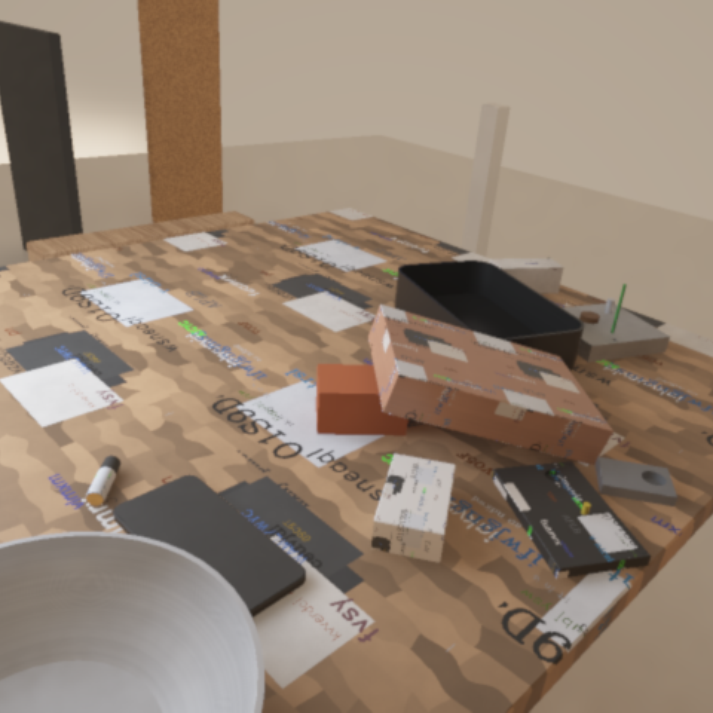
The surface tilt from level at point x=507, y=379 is 15 degrees.
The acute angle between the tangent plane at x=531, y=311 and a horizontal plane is 90 degrees.
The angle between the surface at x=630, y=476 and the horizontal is 0 degrees.
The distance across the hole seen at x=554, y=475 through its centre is 2 centimeters.
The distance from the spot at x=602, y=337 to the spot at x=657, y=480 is 27 centimeters.
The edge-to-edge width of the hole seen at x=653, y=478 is 2 centimeters.
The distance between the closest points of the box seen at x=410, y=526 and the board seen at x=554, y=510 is 4 centimeters.
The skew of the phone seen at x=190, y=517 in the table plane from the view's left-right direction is 46 degrees.
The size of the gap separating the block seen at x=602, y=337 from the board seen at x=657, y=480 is 23 centimeters.
